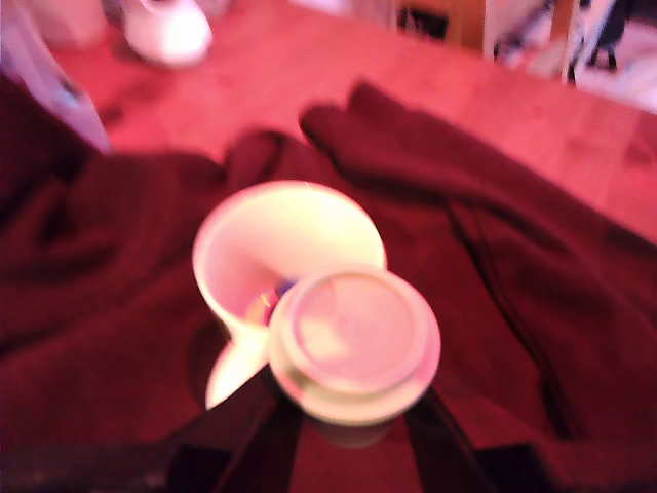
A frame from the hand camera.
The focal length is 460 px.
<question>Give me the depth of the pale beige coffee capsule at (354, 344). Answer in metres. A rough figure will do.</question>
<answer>0.10</answer>
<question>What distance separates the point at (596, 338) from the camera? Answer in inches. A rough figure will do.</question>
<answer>10</answer>
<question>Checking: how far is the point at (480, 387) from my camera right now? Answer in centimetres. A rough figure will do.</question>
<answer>24</answer>
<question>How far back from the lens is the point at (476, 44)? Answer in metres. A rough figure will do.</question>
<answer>0.54</answer>
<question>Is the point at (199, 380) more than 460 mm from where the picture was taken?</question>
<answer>nope</answer>
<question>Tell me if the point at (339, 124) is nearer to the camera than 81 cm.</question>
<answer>yep</answer>
